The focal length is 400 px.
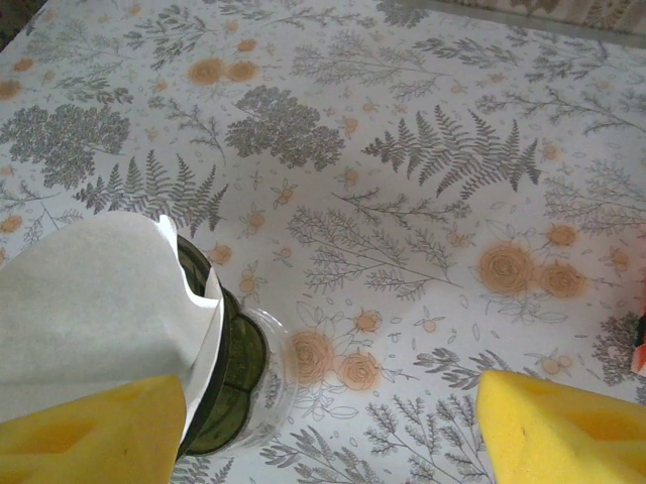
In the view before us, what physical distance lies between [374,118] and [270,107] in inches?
4.28

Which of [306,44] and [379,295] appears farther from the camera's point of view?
[306,44]

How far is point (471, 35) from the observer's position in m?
0.413

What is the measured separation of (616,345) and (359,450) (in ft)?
0.663

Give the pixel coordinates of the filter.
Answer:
(92,292)

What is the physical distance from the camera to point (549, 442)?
0.216 ft

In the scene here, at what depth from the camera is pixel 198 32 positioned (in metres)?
0.459

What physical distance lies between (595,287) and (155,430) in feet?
1.084

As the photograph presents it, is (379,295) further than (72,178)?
No

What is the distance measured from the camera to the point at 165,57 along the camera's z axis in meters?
0.449

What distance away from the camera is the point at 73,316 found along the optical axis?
16.0cm

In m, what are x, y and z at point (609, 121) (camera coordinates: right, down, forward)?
(0.260, -0.110, 0.357)

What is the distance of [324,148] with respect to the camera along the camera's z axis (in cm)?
37.8

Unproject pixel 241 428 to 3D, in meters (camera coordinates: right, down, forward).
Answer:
(-0.043, 0.095, 0.199)

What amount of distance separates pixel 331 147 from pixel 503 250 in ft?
0.588

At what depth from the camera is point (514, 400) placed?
0.253 feet

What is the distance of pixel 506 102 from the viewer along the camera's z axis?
0.377 metres

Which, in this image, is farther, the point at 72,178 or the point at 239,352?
the point at 72,178
